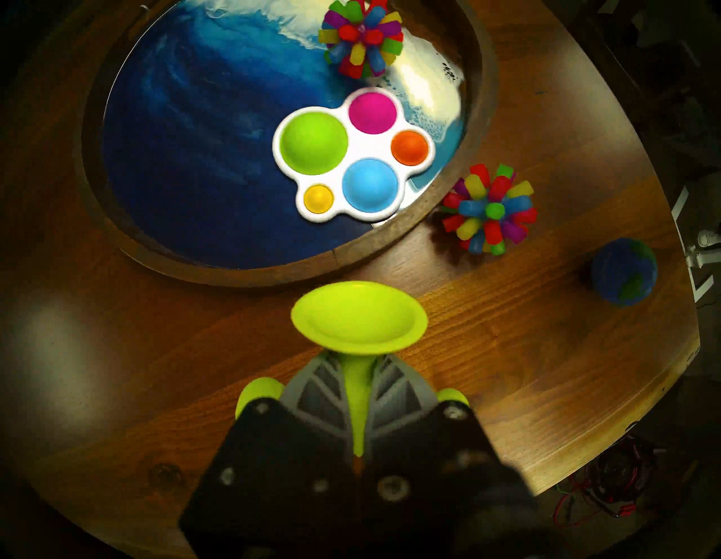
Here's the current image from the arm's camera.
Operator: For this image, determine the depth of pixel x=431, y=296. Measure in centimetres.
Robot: 25.3 cm
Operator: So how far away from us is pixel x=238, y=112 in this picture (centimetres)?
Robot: 24.1 cm
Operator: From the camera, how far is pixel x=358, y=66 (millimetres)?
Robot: 214 mm
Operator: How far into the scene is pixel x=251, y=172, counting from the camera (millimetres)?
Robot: 240 mm
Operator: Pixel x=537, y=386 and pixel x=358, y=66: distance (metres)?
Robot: 0.341 m
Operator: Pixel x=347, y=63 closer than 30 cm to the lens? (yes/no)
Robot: Yes
